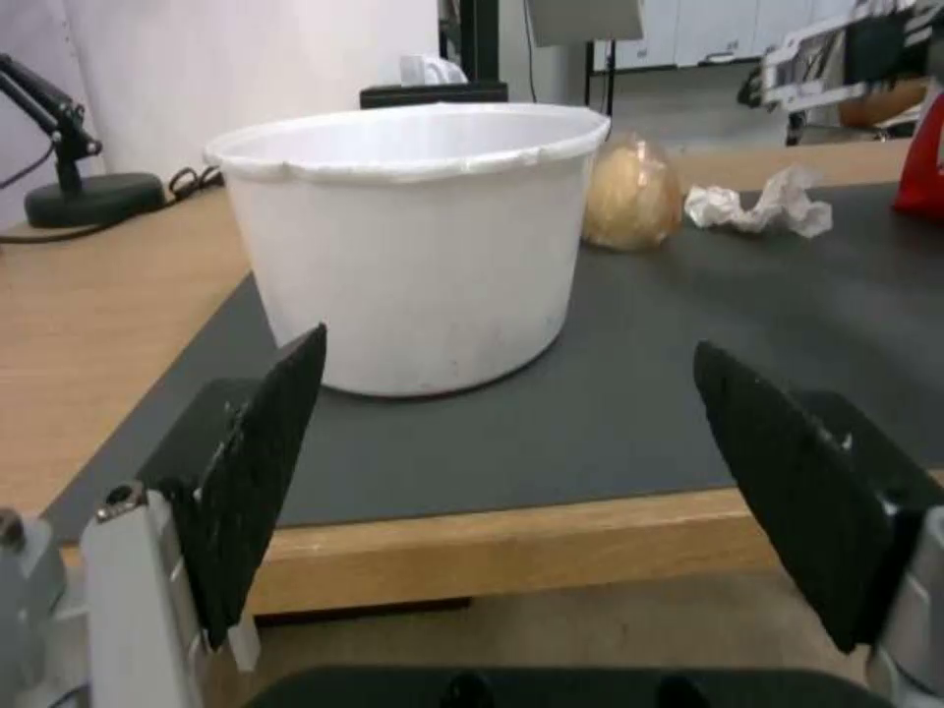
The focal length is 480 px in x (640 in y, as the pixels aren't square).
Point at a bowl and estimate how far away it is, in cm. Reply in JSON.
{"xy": [413, 245], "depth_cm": 19.7}
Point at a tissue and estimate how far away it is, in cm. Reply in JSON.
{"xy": [763, 206], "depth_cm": 40.8}
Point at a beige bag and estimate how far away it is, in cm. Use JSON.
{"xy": [632, 191], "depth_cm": 38.0}
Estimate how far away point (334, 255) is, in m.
0.203
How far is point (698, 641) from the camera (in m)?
1.029
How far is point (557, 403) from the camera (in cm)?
23.3
